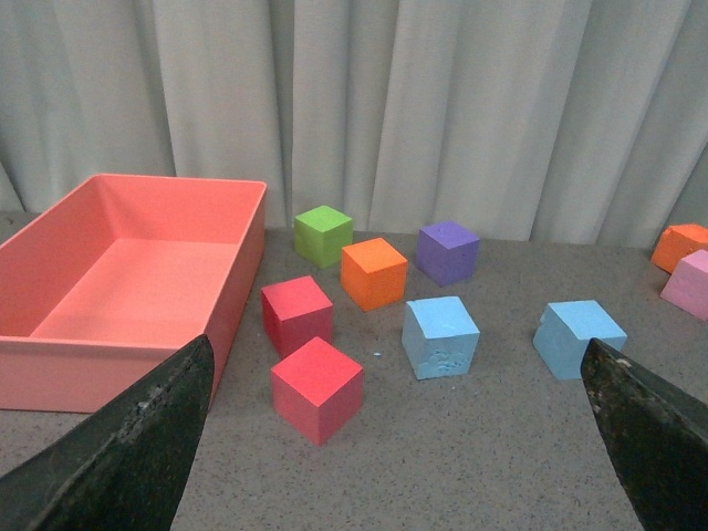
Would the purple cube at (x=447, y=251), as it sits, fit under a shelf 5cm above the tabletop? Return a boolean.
false

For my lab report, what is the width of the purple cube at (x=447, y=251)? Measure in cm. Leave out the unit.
8.0

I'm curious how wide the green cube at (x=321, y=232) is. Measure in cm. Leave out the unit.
8.1

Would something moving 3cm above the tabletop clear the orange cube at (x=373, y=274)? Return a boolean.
false

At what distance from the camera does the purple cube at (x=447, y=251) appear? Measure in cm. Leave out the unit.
57.4

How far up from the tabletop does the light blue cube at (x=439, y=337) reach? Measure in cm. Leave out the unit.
6.2

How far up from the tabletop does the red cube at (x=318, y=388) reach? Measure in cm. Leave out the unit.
6.0

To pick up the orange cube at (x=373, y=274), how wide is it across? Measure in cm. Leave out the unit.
8.5

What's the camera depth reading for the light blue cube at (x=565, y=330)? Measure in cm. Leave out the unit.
45.7

